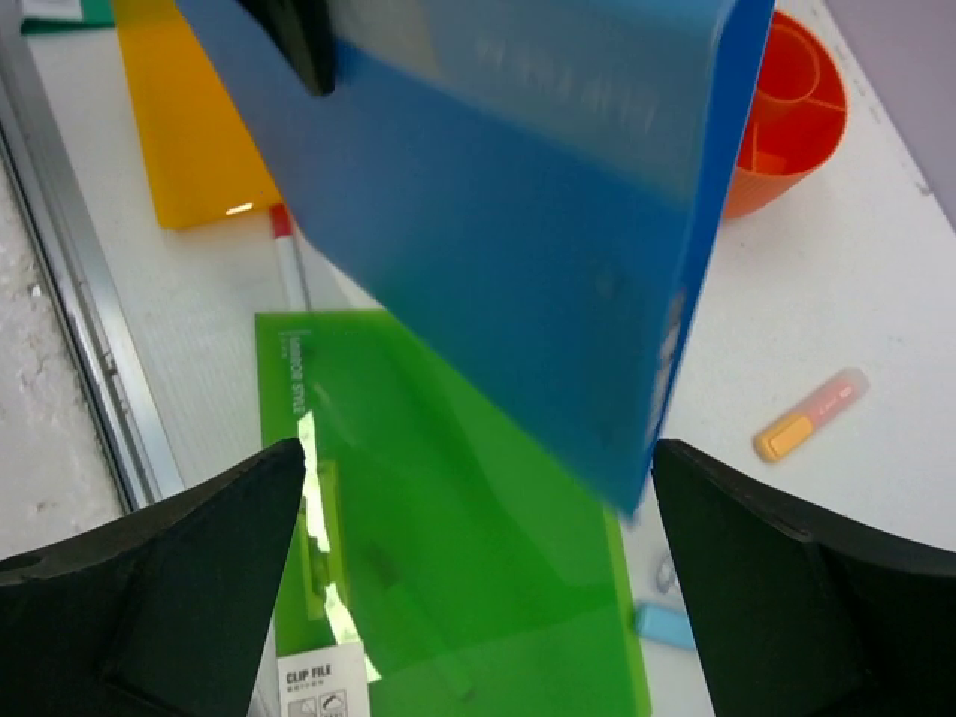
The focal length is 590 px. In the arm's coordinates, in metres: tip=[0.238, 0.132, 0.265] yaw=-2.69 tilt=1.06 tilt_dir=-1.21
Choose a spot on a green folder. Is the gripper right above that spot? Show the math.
Green folder: pixel (483, 590)
Going straight down, the gripper lands at: (417, 478)
Error right in the picture: about 0.045 m
Error up in the picture: about -0.076 m
Picture right, in the arm's axes = (cos(yaw), sin(yaw)) = (cos(-2.69), sin(-2.69)) = (-0.900, -0.436)
Picture up, in the arm's axes = (-sin(yaw), cos(yaw)) = (0.436, -0.900)
Move = error right * picture right + error up * picture up = 0.045 * (-0.900, -0.436) + (-0.076) * (0.436, -0.900) = (-0.074, 0.049) m
Goal = tip + move = (0.238, 0.132) + (-0.074, 0.049) = (0.164, 0.181) m
Length of the move = sqrt((-0.074)^2 + 0.049^2) = 0.089 m
Lined up (within 0.02 m)? 0.089 >= 0.02, so no
